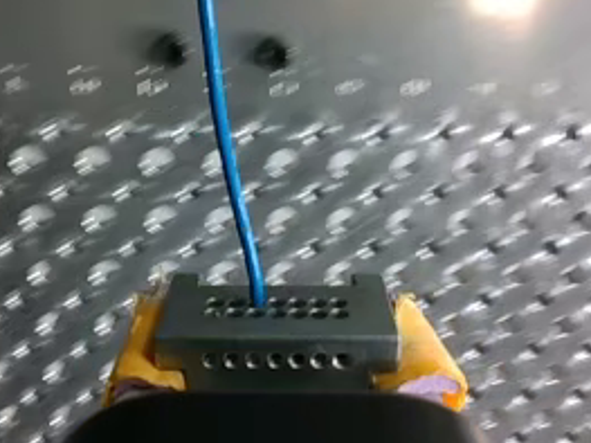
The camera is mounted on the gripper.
The range from the camera to the point at x=317, y=118 is 21 centimetres.
In this photo, of the point at x=353, y=225 and the point at x=158, y=14, the one closer to the camera is the point at x=158, y=14.
The camera sees the point at x=273, y=259 at a depth of 23 centimetres.
Judging by eye, the point at x=535, y=336 is 25 centimetres from the camera.
The camera is separated from the point at x=520, y=163 by 22 centimetres.
Seen from the camera, the point at x=169, y=118 lies at a depth of 21 centimetres.
